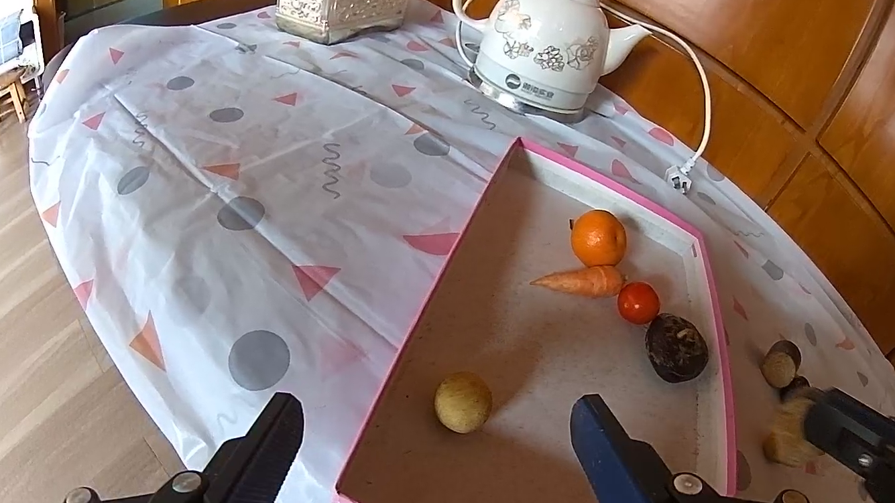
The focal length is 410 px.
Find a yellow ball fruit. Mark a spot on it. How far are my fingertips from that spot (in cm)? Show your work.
Where the fingertips would meet: at (435, 393), depth ≈ 13.1 cm
Yellow ball fruit: at (463, 394), depth ≈ 16.7 cm
Forward = object depth − fingertip depth = 16.7 − 13.1 = 3.6 cm
Right of the fingertips ≈ 1.2 cm
Down from the fingertips ≈ 1.0 cm
Distance = √(forward² + right² + down²) = √(3.6² + 1.2² + 1.0²) = 3.9 cm
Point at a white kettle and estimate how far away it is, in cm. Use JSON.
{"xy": [548, 44], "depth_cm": 37.0}
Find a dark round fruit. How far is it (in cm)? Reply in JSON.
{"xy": [675, 343], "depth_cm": 21.7}
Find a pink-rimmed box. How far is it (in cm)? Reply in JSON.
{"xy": [504, 494], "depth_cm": 16.3}
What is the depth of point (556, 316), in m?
0.238
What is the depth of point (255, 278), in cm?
20.6
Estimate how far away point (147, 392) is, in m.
0.180
